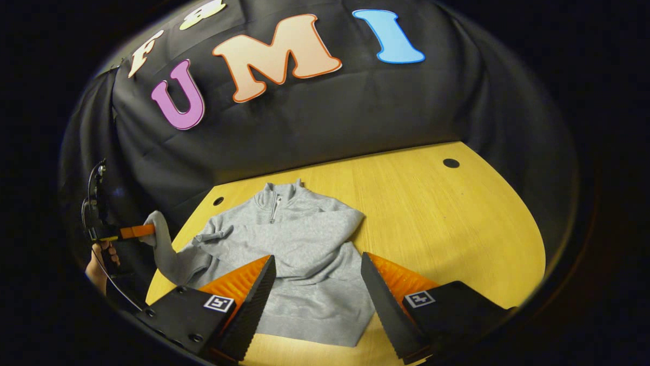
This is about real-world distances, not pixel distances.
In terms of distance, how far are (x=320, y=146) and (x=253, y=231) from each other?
0.387m

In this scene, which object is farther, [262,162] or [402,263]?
[262,162]

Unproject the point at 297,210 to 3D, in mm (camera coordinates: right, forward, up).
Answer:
(-68, 418, -78)

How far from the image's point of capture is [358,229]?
35.7cm

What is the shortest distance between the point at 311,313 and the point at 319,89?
63.6 centimetres

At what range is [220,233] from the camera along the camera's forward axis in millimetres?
406

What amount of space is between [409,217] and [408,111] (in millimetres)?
393

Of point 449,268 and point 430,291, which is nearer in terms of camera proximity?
point 430,291

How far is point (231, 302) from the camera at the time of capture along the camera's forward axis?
5.9 cm

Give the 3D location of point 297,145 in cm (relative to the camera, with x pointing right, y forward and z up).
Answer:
(-9.9, 60.2, 15.1)

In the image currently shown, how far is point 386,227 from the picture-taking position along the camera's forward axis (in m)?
0.339

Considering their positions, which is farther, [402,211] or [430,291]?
[402,211]

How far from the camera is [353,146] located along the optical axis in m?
0.594

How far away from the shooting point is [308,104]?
1.656ft

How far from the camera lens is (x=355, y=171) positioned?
55.3cm

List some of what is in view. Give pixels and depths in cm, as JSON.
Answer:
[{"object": "grey zip-neck sweatshirt", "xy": [294, 257], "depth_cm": 26.4}, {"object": "yellow wooden counter", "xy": [457, 220], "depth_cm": 28.7}]

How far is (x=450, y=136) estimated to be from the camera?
521 mm

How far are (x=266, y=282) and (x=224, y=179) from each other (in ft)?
2.342
